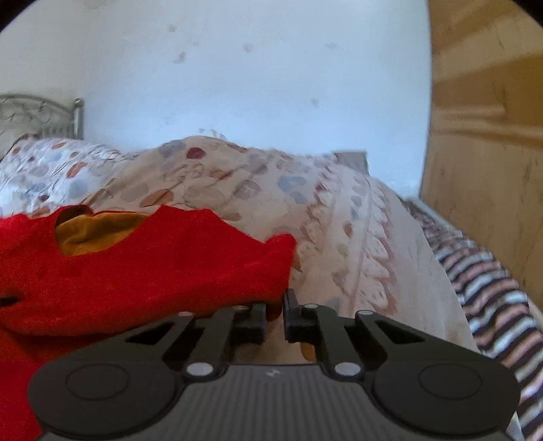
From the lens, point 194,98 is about 1214 mm away.
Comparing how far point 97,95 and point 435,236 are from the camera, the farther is point 97,95.
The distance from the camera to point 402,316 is 206 mm.
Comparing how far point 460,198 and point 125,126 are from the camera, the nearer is point 460,198.
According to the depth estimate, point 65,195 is 410 mm from the camera.
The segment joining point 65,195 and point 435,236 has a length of 827 mm.
